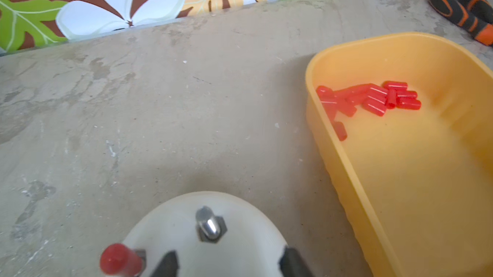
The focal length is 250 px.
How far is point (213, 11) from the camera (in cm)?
46.2
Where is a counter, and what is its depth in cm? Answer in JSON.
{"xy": [145, 115], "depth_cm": 31.0}
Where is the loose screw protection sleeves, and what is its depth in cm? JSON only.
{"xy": [372, 97], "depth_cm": 28.3}
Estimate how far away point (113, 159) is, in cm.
27.9
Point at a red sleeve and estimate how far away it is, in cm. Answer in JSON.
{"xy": [118, 262], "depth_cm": 9.9}
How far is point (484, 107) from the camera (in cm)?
22.6
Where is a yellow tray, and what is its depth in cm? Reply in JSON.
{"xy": [449, 210], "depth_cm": 22.0}
